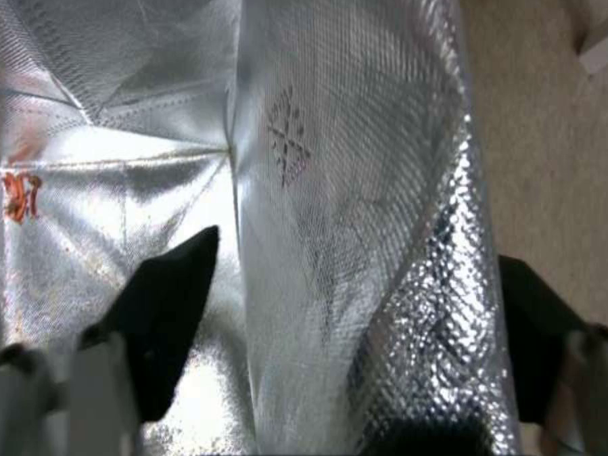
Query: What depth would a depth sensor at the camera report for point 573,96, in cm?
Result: About 44.0 cm.
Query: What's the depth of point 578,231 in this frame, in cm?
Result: About 39.8 cm.
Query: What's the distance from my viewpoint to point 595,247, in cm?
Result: About 40.1 cm.
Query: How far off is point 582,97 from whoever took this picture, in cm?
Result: About 44.4 cm.
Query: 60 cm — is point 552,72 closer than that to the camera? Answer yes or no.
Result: Yes.
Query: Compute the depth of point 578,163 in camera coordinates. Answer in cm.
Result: About 41.8 cm.
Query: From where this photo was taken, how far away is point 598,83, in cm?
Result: About 45.7 cm.
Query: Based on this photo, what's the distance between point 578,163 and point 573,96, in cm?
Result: About 7.4 cm.
